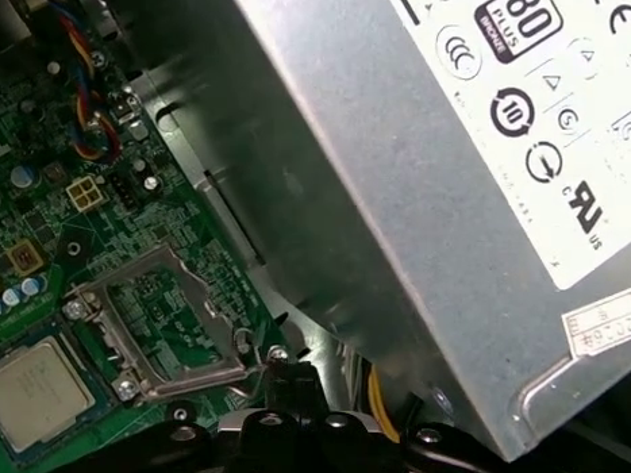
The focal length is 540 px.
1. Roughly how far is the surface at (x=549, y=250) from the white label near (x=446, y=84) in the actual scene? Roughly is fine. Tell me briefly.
~3 cm
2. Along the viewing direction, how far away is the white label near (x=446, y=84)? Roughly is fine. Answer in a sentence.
The white label near (x=446, y=84) sits about 7 cm away.
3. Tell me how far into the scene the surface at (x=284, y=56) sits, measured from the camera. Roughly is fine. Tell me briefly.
About 7 cm.
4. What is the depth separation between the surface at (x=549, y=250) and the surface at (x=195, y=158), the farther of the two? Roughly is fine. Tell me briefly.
Close to 13 cm.
